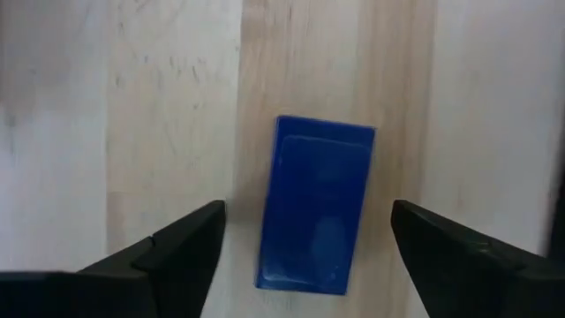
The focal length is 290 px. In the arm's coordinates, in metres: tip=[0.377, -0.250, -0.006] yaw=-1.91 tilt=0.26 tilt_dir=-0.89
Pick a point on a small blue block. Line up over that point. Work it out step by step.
Small blue block: pixel (322, 150)
Going straight down, the gripper lands at: (311, 211)
Gap right in the image ≈ 0.002 m
Gap up in the image ≈ 0.025 m
Image right, in the arm's axes = (cos(yaw), sin(yaw)) = (cos(-1.91), sin(-1.91)) = (-0.333, -0.943)
Image up, in the arm's axes = (-sin(yaw), cos(yaw)) = (0.943, -0.333)
Move = gap right × image right + gap up × image up = 0.002 × (-0.333, -0.943) + 0.025 × (0.943, -0.333) = (0.023, -0.010) m
Target = tip + move = (0.377, -0.250) + (0.023, -0.010) = (0.400, -0.260) m
Distance to move = √(0.023² + (-0.010)²) = 0.025 m
Lined up before the move (within 0.02 m)? 0.025 ≥ 0.02, so no
